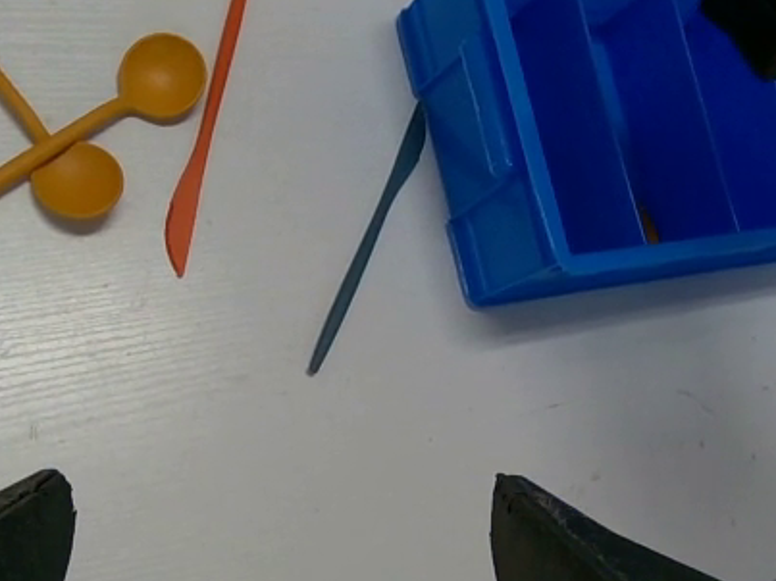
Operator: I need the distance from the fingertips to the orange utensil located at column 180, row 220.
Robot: 26.6 cm
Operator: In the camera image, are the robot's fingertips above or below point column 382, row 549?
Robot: Above
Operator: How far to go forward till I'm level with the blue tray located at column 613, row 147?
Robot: 31.2 cm
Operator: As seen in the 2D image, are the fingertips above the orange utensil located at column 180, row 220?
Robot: No
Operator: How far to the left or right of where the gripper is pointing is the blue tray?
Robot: Right by 18.2 cm
